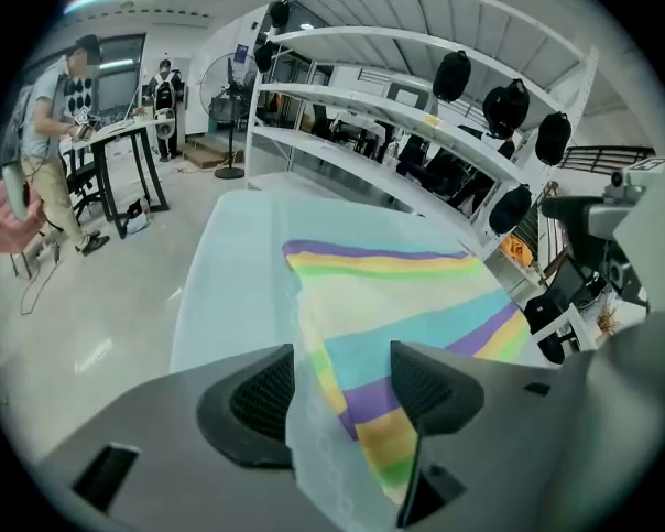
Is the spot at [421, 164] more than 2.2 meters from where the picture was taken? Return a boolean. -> false
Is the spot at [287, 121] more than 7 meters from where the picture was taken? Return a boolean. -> false
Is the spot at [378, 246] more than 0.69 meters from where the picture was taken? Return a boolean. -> false
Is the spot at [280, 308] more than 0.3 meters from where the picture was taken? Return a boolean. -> false
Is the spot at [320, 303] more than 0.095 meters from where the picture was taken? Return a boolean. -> true
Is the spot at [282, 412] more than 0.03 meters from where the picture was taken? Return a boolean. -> true
